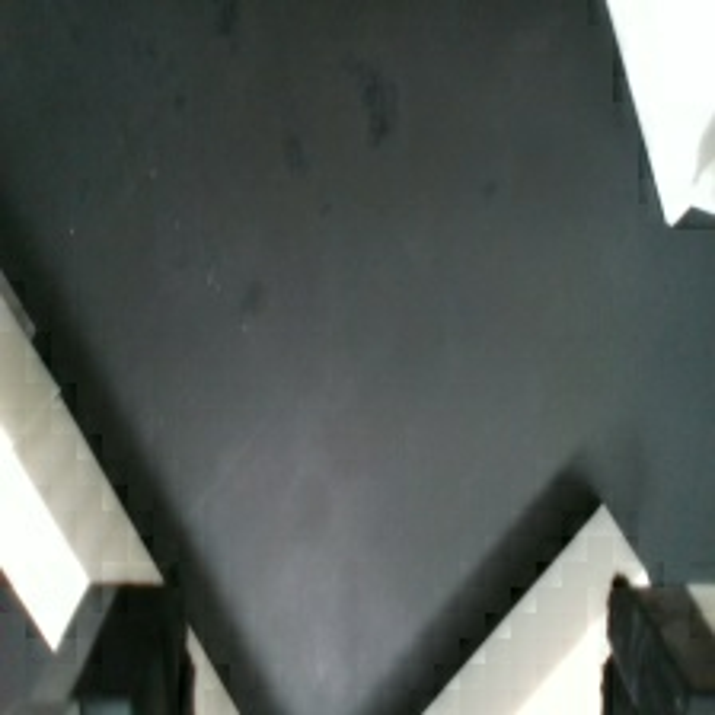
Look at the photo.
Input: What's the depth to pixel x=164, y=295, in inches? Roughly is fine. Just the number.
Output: 7
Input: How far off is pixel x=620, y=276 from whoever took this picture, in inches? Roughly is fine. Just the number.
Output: 8
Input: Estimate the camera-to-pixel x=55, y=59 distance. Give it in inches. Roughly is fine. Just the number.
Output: 7
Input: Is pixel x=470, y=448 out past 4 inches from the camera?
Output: Yes.
